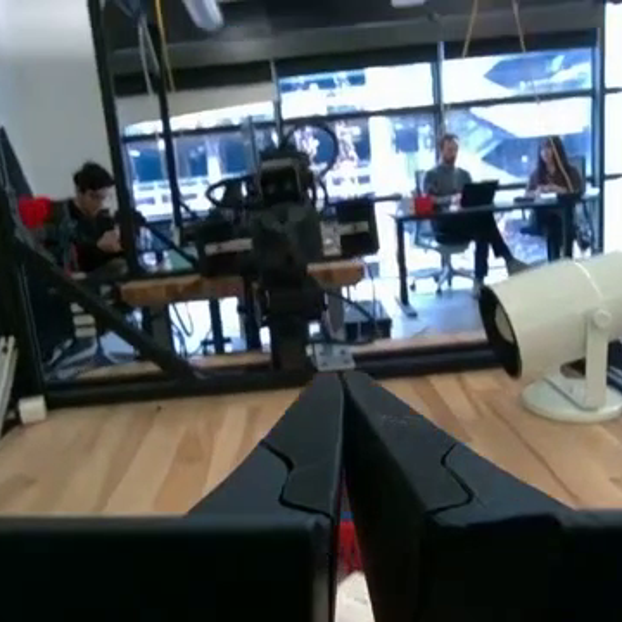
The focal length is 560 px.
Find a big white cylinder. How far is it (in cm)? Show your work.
Pixel: (565, 291)
Edges: (551, 262), (585, 347)
Size in pixels = √((585 − 551)² + (347 − 262)²) = 92 px
True size ≈ 9.3 cm
Depth = focal length × true size / size in pixels = 560 × 9.3 / 92 = 56.6 cm
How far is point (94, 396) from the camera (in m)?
0.767
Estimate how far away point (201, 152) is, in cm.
375.7
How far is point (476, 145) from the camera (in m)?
4.040
